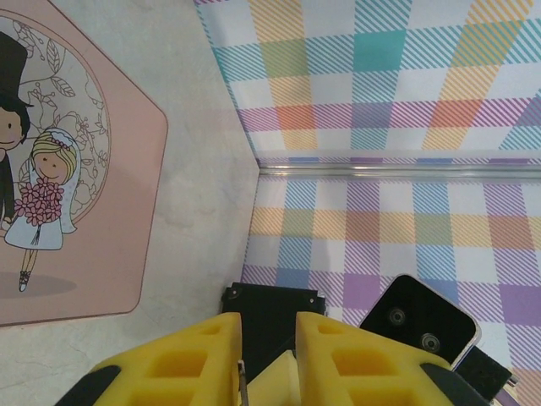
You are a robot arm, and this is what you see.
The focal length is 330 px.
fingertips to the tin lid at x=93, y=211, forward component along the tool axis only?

Estimated 12.8 centimeters.

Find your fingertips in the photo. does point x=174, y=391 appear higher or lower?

In the photo, point x=174, y=391 appears lower than the fingertips.

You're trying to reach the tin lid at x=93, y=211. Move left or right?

I'm going with left.

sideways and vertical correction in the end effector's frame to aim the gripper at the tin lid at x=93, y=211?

It's 11.5 centimeters to the left and 2.9 centimeters down in the gripper's frame.

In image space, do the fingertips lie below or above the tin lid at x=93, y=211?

The fingertips appear below the tin lid at x=93, y=211 in the camera image.

